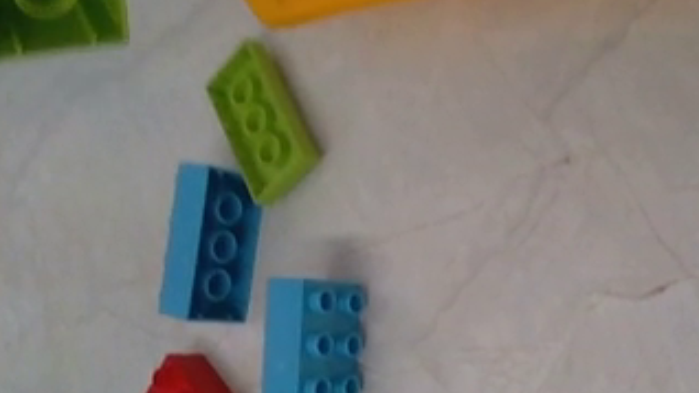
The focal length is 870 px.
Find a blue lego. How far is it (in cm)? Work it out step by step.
Pixel: (212, 242)
Endpoints: (201, 319), (222, 169)
Size in the image = sqrt((222 - 201)^2 + (319 - 169)^2) = 151 px
Actual size: about 6.2 cm
Distance from the camera = focal length * actual size / size in the image = 870 * 6.2 / 151 = 35.7 cm
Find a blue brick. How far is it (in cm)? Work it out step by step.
Pixel: (315, 341)
Endpoints: (265, 364), (359, 369)
Size in the image = sqrt((359 - 265)^2 + (369 - 364)^2) = 94 px
Actual size: about 3.6 cm
Distance from the camera = focal length * actual size / size in the image = 870 * 3.6 / 94 = 33.3 cm
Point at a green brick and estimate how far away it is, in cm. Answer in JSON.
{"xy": [271, 139], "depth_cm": 34.6}
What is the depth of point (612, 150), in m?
0.276
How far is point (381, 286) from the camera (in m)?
0.328
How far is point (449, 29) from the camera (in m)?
0.314
